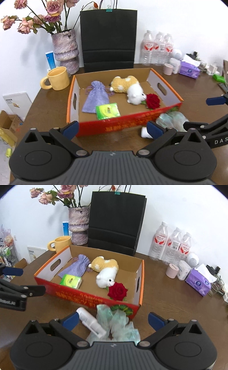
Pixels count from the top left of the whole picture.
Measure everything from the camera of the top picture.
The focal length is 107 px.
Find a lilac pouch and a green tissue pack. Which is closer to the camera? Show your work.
Lilac pouch: pixel (96, 99), depth ≈ 35.3 cm
Green tissue pack: pixel (107, 111), depth ≈ 31.1 cm
Comparison: 31.1 < 35.3
Closer: green tissue pack
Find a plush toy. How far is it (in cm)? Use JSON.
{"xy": [128, 86], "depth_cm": 37.7}
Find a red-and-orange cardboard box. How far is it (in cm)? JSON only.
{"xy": [128, 125], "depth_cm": 27.5}
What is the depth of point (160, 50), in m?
0.557
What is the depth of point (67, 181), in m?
0.034
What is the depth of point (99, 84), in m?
0.402
